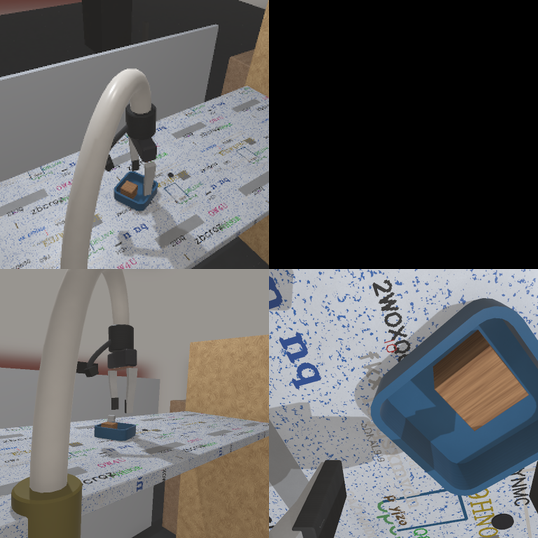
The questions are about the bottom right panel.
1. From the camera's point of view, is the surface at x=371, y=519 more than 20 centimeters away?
yes
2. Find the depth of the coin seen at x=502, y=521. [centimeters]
~24.8 centimeters
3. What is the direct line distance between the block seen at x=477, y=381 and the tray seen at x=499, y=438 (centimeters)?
~7.9 centimeters
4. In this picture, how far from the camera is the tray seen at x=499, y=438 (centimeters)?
~20.4 centimeters
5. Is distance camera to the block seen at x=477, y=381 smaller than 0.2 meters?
yes
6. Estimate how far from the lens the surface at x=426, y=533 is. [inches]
~10.5 inches
